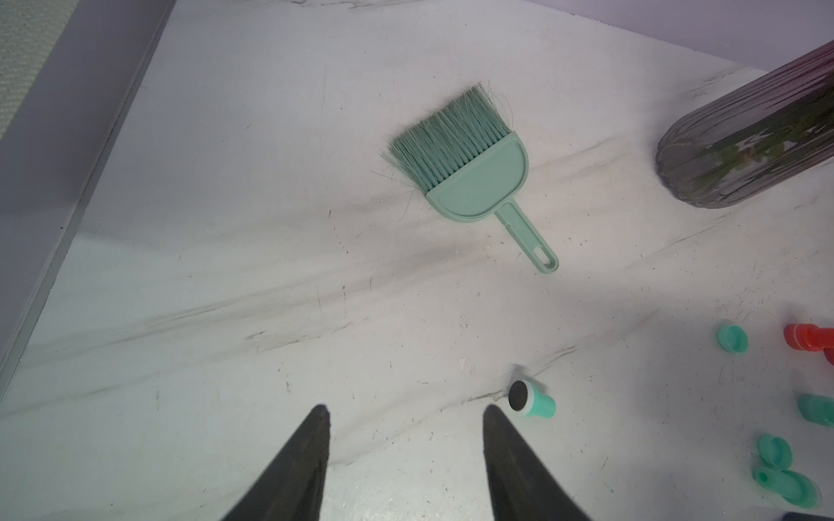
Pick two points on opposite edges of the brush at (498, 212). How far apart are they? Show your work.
Physical span ≈ 18.5 cm
Opposite edges: (429, 116), (541, 271)
Span in the image = √((541 − 429)² + (271 − 116)²) = 191 px
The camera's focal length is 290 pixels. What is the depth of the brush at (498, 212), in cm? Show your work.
Depth = focal length × physical span / span in the image = 290 × 18.5 / 191 = 28.1 cm
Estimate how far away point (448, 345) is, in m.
0.27
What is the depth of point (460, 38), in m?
0.34
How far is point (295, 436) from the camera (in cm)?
7.9
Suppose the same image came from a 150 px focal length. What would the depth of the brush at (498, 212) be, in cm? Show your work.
Depth = focal length × physical span / span in the image = 150 × 18.5 / 191 = 14.5 cm
